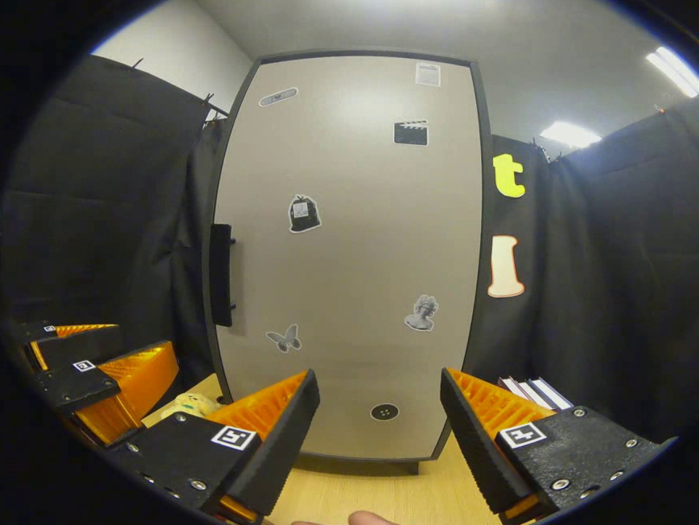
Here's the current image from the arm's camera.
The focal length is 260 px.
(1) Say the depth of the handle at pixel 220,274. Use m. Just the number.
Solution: 0.315
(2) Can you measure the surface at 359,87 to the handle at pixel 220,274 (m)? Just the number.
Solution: 0.362
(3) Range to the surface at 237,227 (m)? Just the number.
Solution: 0.328
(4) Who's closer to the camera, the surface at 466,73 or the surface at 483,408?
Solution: surface at 483,408
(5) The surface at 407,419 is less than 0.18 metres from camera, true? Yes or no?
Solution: No.
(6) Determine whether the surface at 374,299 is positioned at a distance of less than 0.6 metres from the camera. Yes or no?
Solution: Yes.
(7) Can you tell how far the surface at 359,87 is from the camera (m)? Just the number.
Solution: 0.299
